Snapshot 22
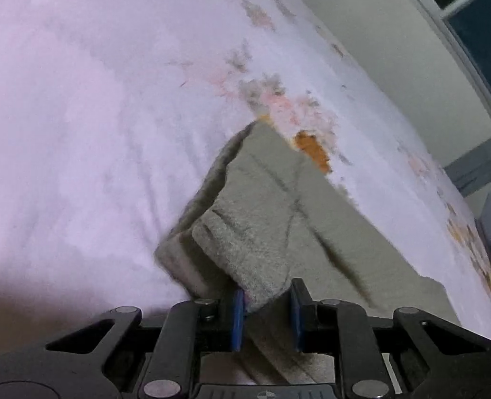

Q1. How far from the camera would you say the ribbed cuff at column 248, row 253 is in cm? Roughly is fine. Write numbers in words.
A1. fourteen centimetres

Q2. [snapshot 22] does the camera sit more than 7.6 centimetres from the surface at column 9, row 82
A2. yes

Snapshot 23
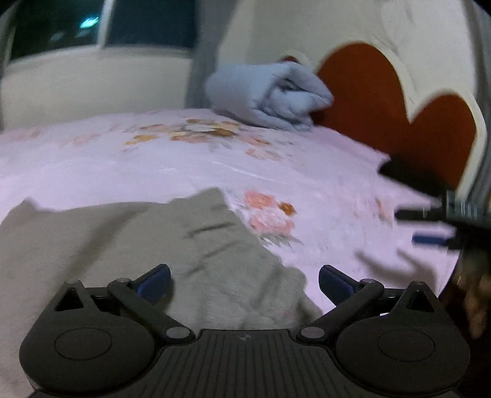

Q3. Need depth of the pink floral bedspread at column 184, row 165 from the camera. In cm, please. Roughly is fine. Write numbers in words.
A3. forty-nine centimetres

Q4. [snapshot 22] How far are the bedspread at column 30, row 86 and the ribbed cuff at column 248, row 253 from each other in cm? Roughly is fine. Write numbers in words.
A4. thirteen centimetres

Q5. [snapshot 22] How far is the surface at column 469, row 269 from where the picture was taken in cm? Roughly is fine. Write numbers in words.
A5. sixty-eight centimetres

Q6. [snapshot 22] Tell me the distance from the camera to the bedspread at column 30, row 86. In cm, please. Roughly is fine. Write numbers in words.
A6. fifteen centimetres

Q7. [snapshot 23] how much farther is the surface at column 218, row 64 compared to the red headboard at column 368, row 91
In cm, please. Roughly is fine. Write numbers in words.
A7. sixty-seven centimetres

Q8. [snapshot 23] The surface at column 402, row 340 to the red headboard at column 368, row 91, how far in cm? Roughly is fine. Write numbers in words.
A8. one hundred twenty-four centimetres

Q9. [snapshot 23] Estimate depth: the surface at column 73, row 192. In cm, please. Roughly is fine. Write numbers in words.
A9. thirty-three centimetres

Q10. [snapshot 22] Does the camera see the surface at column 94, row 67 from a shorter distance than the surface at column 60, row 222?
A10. no

